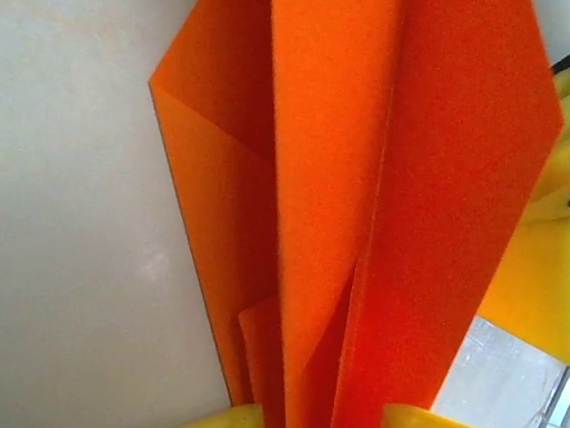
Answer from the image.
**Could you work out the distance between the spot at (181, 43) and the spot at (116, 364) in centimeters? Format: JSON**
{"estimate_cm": 5.0}

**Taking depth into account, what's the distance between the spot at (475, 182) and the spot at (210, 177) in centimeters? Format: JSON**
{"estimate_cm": 4.2}

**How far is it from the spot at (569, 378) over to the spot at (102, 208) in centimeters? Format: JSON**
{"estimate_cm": 25.5}

